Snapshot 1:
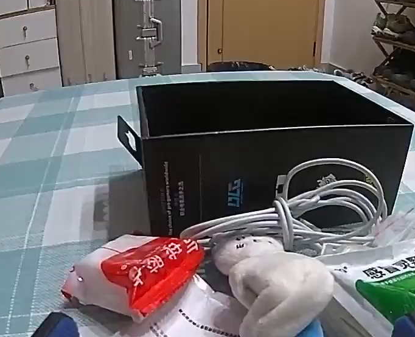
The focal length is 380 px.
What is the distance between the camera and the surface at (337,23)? In this image, the depth of the surface at (337,23) is roughly 248 cm.
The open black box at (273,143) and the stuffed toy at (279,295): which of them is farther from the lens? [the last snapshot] Looking at the open black box at (273,143) and the stuffed toy at (279,295), the one further back is the open black box.
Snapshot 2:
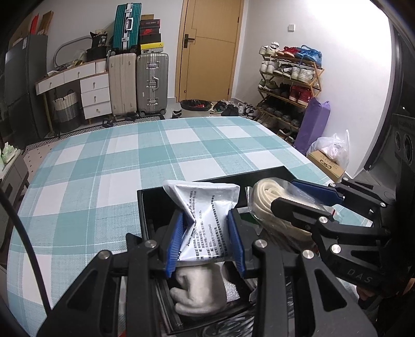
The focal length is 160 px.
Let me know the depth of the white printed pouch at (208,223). In camera coordinates, the white printed pouch at (208,223) has a depth of 12 cm.
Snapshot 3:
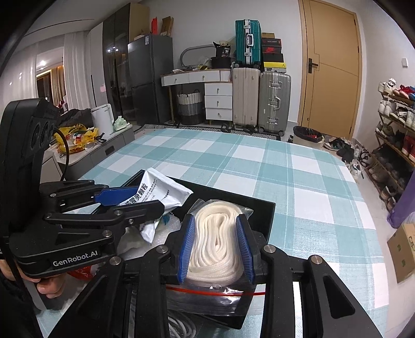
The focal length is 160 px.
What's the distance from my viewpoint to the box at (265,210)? The box at (265,210) appears at a camera distance of 15 cm.
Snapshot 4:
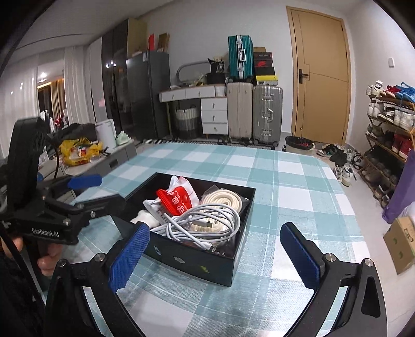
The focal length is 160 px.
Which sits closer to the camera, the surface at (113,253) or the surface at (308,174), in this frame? Of the surface at (113,253) and the surface at (308,174), the lower depth value goes to the surface at (113,253).
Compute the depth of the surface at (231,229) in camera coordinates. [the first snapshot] The camera sees the surface at (231,229) at a depth of 19 cm.
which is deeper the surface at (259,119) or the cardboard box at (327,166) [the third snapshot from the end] Of the surface at (259,119) and the cardboard box at (327,166), the more remote from the camera is the surface at (259,119).
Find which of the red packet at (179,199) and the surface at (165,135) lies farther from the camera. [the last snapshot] When the red packet at (179,199) and the surface at (165,135) are compared by camera distance, the farther is the surface at (165,135).
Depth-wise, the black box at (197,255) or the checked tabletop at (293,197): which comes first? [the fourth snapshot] From the camera's viewpoint, the closer of the black box at (197,255) and the checked tabletop at (293,197) is the black box.
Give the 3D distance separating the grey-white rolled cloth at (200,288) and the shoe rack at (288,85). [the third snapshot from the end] The 3D distance between the grey-white rolled cloth at (200,288) and the shoe rack at (288,85) comes to 171 cm.
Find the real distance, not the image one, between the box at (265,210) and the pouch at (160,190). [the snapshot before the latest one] Measured in 3D, the distance from the box at (265,210) to the pouch at (160,190) is 11 cm.
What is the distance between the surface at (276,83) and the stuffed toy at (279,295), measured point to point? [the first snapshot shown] The Euclidean distance from the surface at (276,83) to the stuffed toy at (279,295) measures 22 cm.
